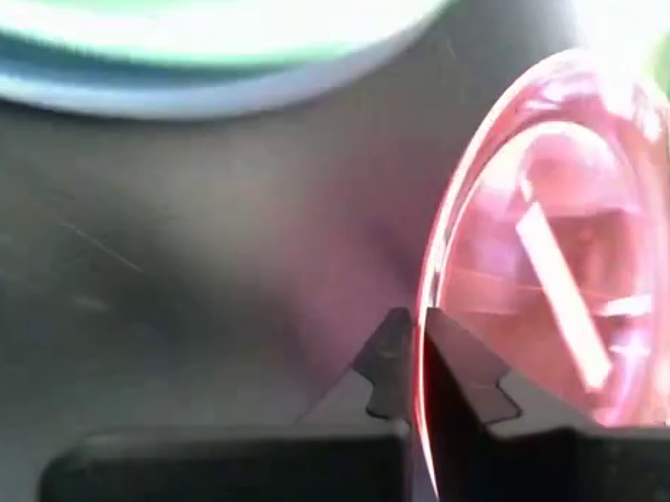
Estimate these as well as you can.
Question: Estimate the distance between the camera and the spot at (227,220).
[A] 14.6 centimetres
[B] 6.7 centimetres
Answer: A

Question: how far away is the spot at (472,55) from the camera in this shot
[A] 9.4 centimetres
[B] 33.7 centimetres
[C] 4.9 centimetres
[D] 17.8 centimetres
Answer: D

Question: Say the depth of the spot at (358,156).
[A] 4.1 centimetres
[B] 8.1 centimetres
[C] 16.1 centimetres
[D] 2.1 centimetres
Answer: C

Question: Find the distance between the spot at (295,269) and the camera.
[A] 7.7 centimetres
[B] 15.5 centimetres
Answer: B

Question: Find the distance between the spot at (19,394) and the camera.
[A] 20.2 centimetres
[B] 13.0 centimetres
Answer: B

